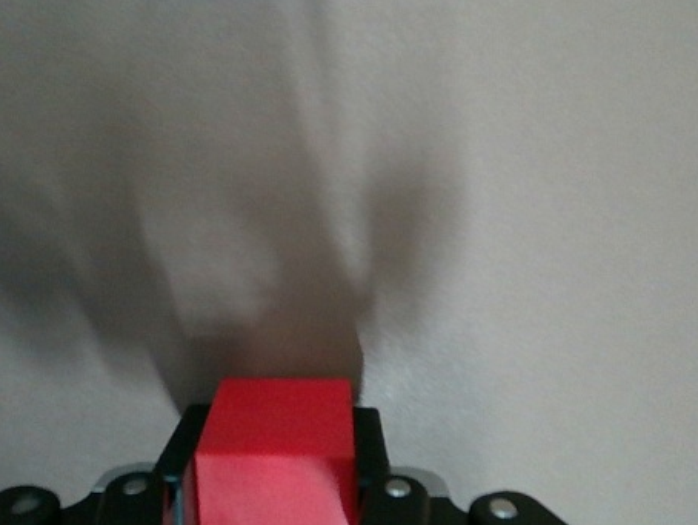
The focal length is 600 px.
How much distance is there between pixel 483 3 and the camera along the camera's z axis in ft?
0.447

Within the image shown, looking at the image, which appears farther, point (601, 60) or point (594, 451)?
point (594, 451)

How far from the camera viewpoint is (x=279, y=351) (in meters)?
0.161

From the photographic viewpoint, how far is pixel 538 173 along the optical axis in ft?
0.498

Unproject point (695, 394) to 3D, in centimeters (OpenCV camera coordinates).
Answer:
(10.1, 3.8, 17.9)

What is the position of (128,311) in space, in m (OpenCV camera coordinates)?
(-0.057, 0.013, 0.153)

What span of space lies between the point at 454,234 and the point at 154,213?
2.99 inches

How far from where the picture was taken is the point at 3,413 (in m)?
0.158

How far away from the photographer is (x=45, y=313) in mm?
150

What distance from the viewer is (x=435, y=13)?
0.136 m

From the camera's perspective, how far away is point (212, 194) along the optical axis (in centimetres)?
14.5

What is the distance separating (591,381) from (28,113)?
0.537 feet

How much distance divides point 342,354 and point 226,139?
0.065 meters

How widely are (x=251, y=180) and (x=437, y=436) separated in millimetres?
90

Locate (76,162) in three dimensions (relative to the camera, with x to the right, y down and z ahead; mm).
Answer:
(-65, -24, 138)

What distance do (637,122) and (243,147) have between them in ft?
0.321

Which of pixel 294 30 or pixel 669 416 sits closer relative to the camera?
pixel 294 30

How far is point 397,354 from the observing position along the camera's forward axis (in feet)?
0.541

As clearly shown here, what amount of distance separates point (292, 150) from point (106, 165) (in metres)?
0.045

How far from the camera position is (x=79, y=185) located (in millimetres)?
140
